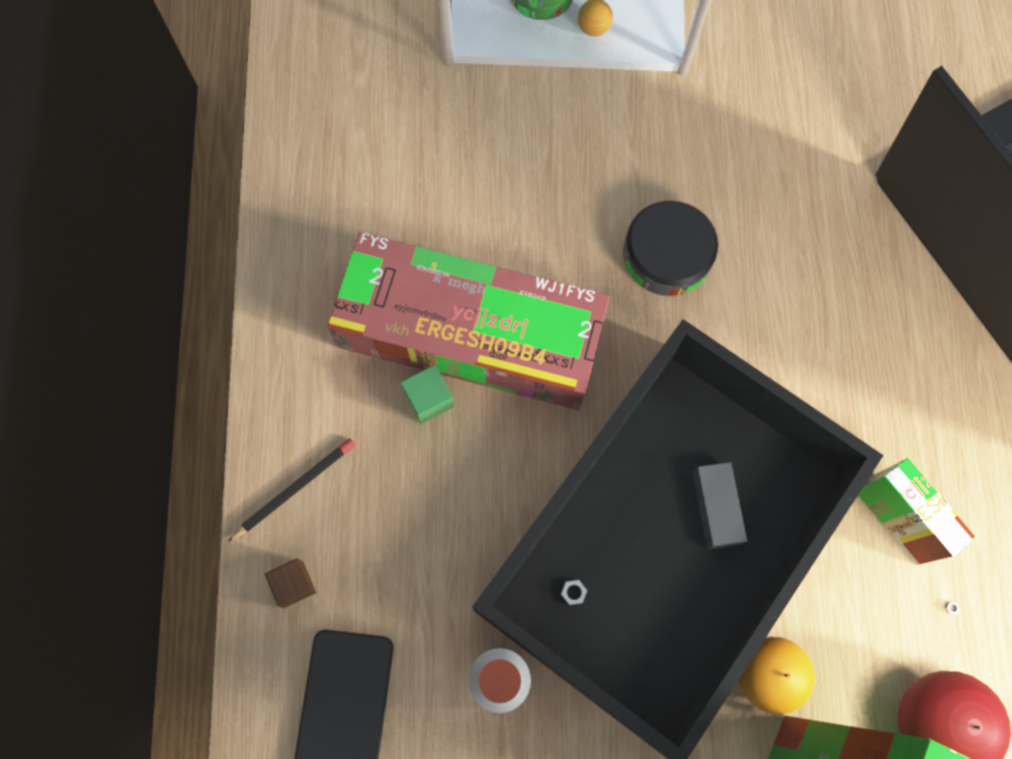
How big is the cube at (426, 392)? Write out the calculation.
Physical size ~ 4.1 cm
Edges: (417, 373), (438, 414)
Size in the image = sqrt((438 - 417)**2 + (414 - 373)**2) = 46 px
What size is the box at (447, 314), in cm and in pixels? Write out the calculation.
Physical size ~ 22.9 cm
Edges: (340, 287), (594, 352)
Size in the image = sqrt((594 - 340)**2 + (352 - 287)**2) = 262 px
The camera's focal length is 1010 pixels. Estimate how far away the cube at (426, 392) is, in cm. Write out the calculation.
Depth = focal length * physical size / size in the image = 1010 * 4.1 / 46 = 90.0 cm
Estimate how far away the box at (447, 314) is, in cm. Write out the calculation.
Depth = focal length * physical size / size in the image = 1010 * 22.9 / 262 = 88.3 cm
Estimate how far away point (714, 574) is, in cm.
87.9
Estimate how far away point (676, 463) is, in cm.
90.5
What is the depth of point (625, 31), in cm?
101.6
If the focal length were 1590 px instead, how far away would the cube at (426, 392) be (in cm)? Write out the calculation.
Depth = focal length * physical size / size in the image = 1590 * 4.1 / 46 = 141.7 cm
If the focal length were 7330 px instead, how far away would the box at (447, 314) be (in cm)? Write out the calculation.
Depth = focal length * physical size / size in the image = 7330 * 22.9 / 262 = 640.7 cm
